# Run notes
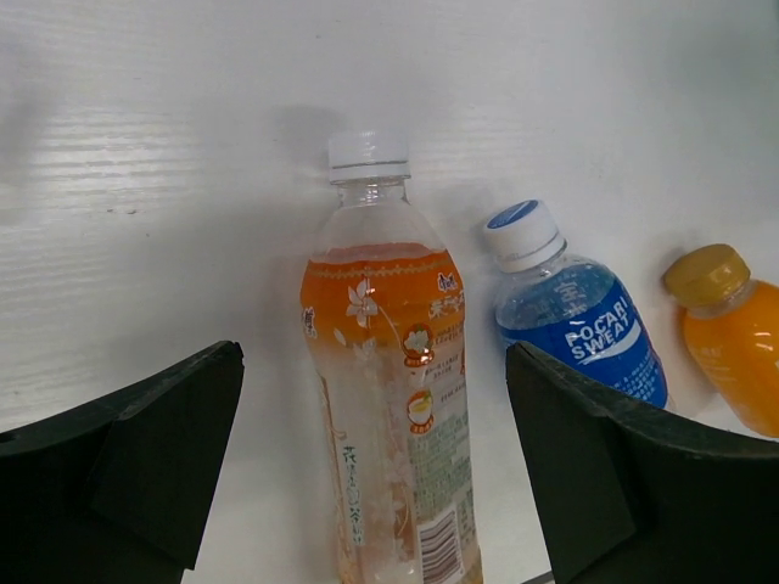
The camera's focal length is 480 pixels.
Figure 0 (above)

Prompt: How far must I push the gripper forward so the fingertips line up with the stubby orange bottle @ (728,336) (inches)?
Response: 3 inches

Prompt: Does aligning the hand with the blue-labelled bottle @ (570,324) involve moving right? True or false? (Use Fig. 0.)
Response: True

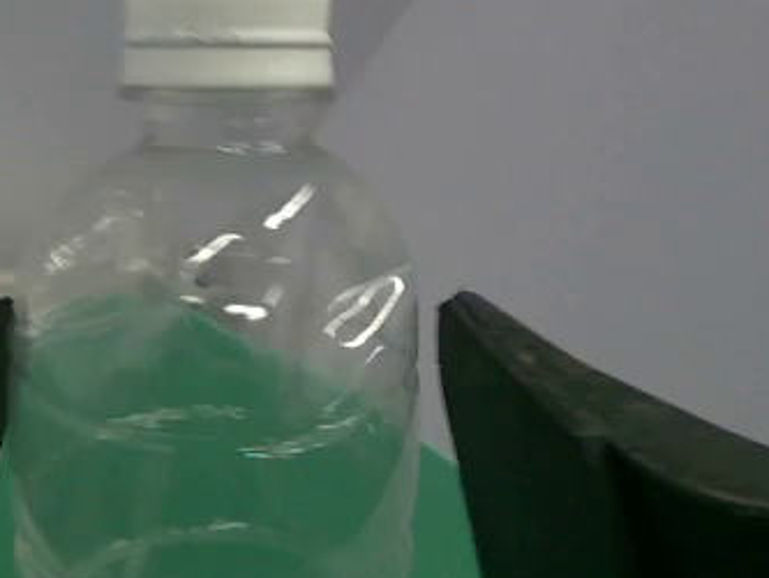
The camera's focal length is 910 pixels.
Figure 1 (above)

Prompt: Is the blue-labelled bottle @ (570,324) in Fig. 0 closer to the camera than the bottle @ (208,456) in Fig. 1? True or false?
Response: False

